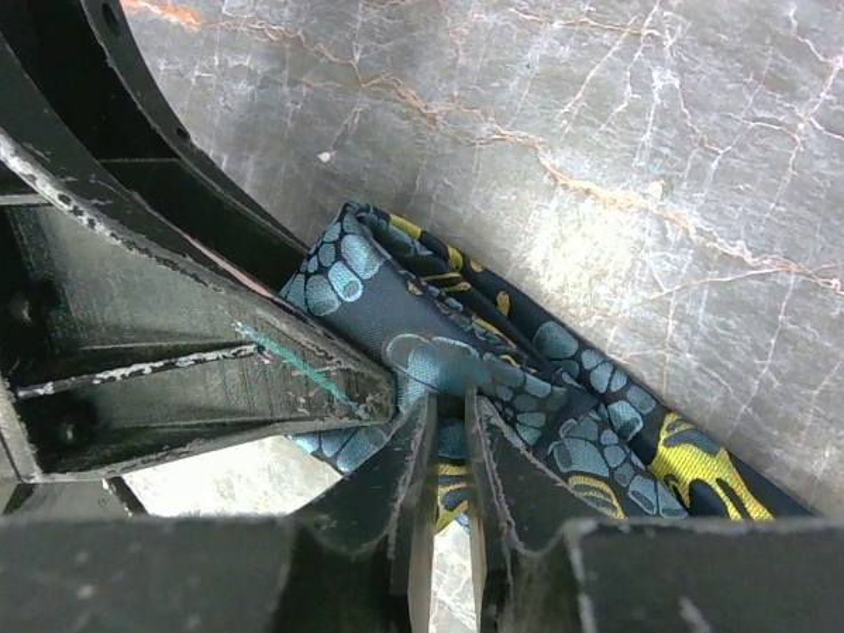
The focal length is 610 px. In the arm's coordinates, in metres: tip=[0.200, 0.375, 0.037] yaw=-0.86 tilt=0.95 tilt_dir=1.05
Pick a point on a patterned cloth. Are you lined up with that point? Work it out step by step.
Patterned cloth: pixel (433, 316)
Where the gripper would land if lowered straight down: (451, 408)
Offset right in the image ~ 0.001 m
Offset up in the image ~ 0.023 m
Image right, in the arm's axes = (cos(yaw), sin(yaw)) = (cos(-0.86), sin(-0.86)) = (0.652, -0.758)
Image up, in the arm's axes = (-sin(yaw), cos(yaw)) = (0.758, 0.652)
Move = offset right * image right + offset up * image up = 0.001 * (0.652, -0.758) + 0.023 * (0.758, 0.652) = (0.018, 0.014) m
Goal = tip + move = (0.200, 0.375) + (0.018, 0.014) = (0.218, 0.389) m
Distance to move = sqrt(0.018**2 + 0.014**2) = 0.023 m
Lined up (within 0.02 m)? 0.023 >= 0.02, so no
